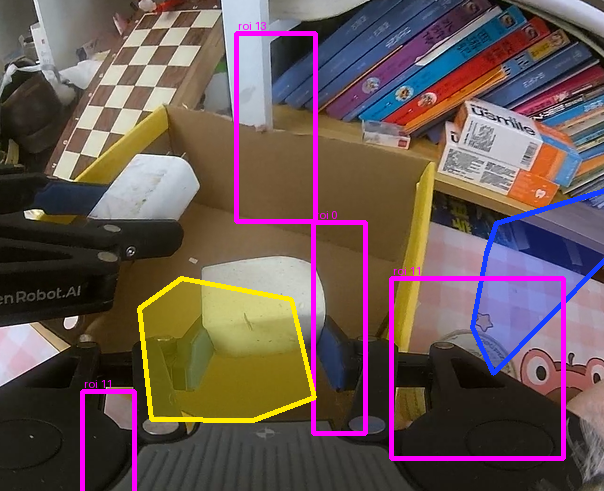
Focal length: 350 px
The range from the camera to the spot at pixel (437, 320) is 290 millimeters.
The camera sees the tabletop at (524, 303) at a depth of 303 millimeters.
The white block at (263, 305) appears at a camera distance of 123 millimeters.
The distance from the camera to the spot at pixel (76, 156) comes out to 320 millimeters.
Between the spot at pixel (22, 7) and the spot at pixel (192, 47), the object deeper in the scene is the spot at pixel (22, 7).
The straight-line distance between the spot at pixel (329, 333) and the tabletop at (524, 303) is 289 millimeters.
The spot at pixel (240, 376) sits 254 millimeters from the camera.
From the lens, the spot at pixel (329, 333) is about 117 millimeters away.
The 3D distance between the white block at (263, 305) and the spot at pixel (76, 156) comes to 329 millimeters.
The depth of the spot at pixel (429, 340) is 277 millimeters.
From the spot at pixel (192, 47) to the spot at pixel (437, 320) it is 373 millimeters.
